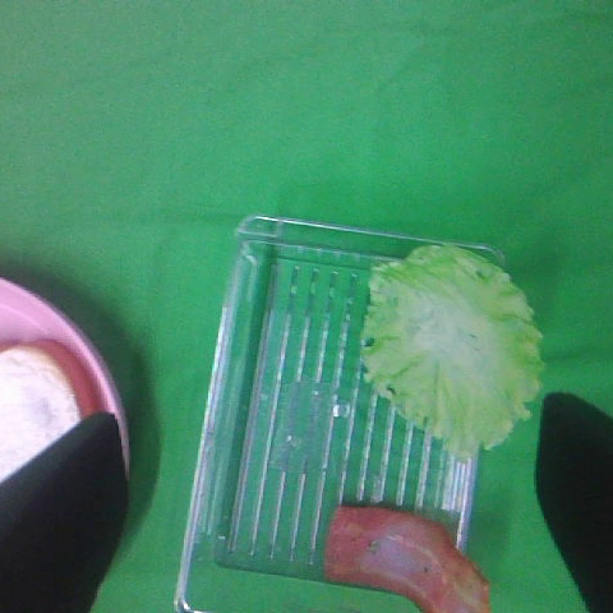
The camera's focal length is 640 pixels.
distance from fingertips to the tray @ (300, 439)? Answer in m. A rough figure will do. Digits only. 0.24
